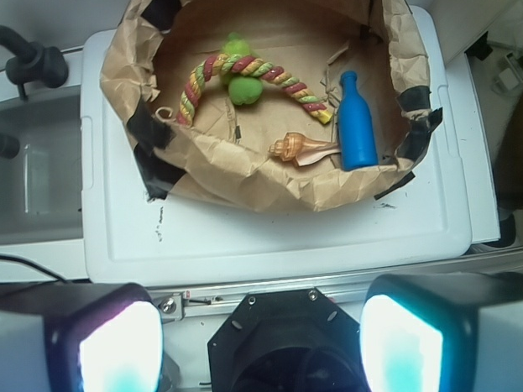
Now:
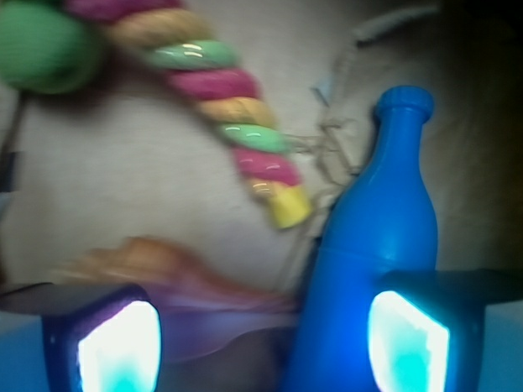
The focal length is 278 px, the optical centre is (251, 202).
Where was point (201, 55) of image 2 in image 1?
[291, 81]
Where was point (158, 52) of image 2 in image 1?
[282, 83]
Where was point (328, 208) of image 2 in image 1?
[336, 113]
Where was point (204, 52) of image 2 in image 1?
[292, 80]
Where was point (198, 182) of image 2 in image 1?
[295, 119]
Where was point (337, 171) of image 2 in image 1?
[335, 103]
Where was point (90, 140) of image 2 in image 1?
[259, 117]
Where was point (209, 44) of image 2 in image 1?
[292, 78]
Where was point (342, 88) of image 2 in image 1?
[329, 79]
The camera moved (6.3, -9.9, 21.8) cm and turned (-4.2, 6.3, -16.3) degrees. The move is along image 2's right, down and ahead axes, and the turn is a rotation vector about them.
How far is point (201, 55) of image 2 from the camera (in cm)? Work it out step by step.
Match in image 1: (291, 81)
Lens distortion: small
Corrected for the turn = (291, 81) rotated by (4.2, -6.3, 16.3) degrees = (297, 71)
Parallax in x = 297 − 201 = 96 px
Pixels from centre = 297 − 251 = 46 px
Depth = (focal length × move right − pixels from centre × move ahead) ÷ parallax = (278 × 6.3 − 46 × 21.8) ÷ 96 = (1751.4 − 1002.8) ÷ 96 = 748.6 ÷ 96 = 7.8 cm
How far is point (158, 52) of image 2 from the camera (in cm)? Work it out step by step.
Match in image 1: (282, 83)
Lens distortion: small
Corrected for the turn = (282, 83) rotated by (4.2, -6.3, 16.3) degrees = (288, 70)
Parallax in x = 288 − 158 = 130 px
Pixels from centre = 288 − 251 = 37 px
Depth = (focal length × move right − pixels from centre × move ahead) ÷ parallax = (278 × 6.3 − 37 × 21.8) ÷ 130 = (1751.4 − 806.6) ÷ 130 = 944.8 ÷ 130 = 7.3 cm
